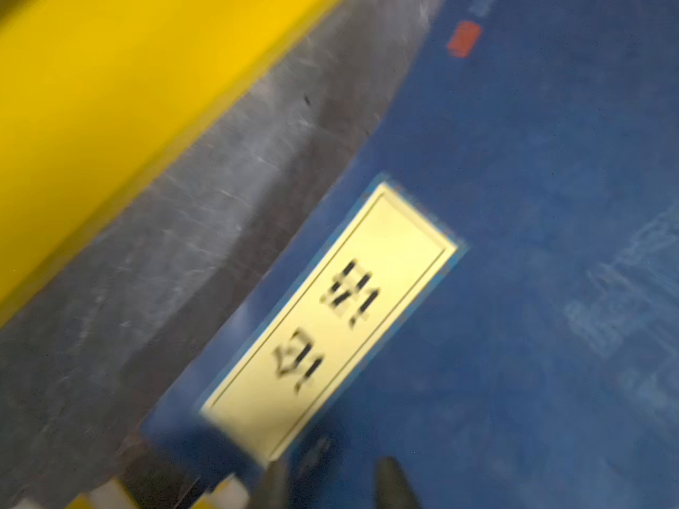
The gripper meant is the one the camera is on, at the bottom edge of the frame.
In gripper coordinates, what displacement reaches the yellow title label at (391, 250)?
23 mm to the right, 44 mm up and 44 mm forward
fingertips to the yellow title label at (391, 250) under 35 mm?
No
